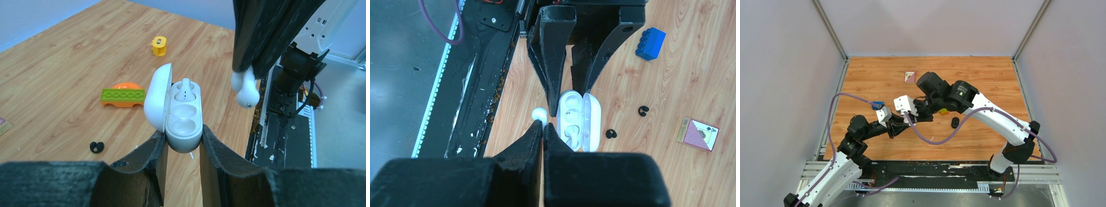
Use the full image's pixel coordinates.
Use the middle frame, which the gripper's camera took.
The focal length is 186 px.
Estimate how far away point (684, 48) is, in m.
0.475
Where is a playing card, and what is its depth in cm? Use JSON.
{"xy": [698, 134], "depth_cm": 46.9}
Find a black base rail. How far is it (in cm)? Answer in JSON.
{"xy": [478, 64], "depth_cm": 40.9}
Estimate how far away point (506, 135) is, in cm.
42.6
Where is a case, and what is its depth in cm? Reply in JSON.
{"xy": [579, 121], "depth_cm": 18.7}
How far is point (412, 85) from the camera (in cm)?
39.3
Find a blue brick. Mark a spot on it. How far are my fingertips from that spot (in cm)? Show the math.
Where the fingertips would meet: at (543, 125), depth ≈ 14.9 cm
Blue brick: at (650, 43), depth ≈ 42.8 cm
Ahead = object depth − fingertip depth = 42.8 − 14.9 = 27.9 cm
Right of the fingertips ≈ 23.8 cm
Down from the fingertips ≈ -15.6 cm
Total distance = √(ahead² + right² + down²) = √(27.9² + 23.8² + (-15.6)²) = 39.9 cm
